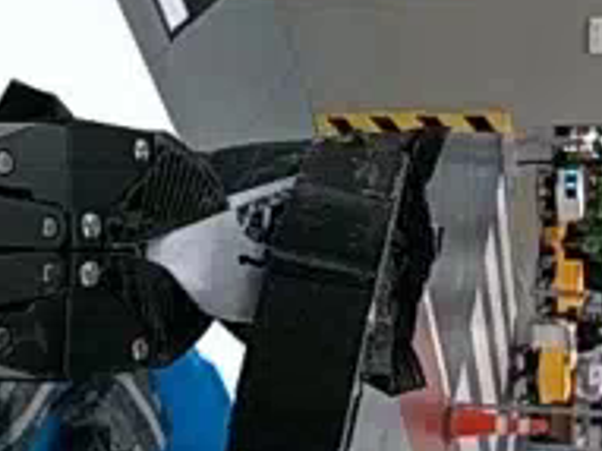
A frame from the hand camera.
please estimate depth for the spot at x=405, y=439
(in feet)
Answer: I'd estimate 13.5 ft.
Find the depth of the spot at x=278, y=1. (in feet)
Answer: I'd say 8.4 ft.
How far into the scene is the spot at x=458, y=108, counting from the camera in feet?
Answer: 8.4 ft, roughly.
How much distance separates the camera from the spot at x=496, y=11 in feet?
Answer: Roughly 7.5 ft from the viewpoint.
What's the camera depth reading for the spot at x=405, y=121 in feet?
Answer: The depth is 8.8 ft.
